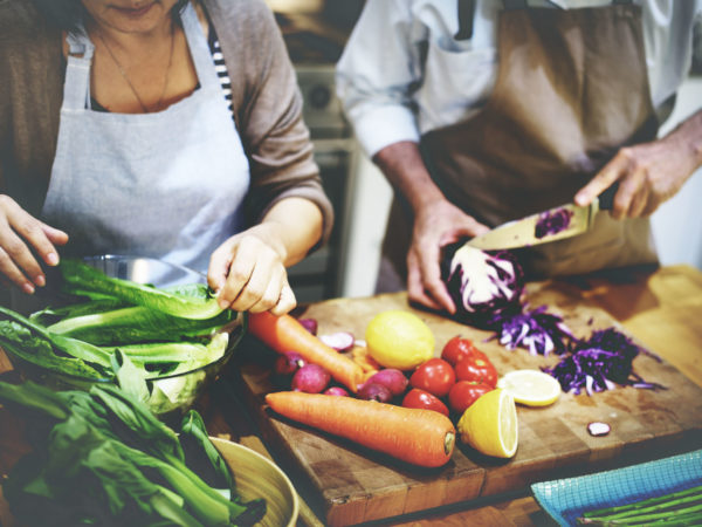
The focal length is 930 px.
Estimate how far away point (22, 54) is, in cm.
83.3
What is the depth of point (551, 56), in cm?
113.7
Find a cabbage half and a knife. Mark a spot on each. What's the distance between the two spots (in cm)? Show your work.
Cabbage half: at (484, 286), depth ~ 110.7 cm
Knife: at (545, 225), depth ~ 112.1 cm
Gap in the image plane ~ 10.4 cm
Depth gap = 112.1 - 110.7 = 1.4 cm
Distance = sqrt(gap in the image plane**2 + depth gap**2) = sqrt(10.4**2 + 1.4**2) = 10.5 cm
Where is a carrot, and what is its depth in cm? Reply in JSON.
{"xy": [373, 424], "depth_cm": 88.3}
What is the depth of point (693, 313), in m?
1.213
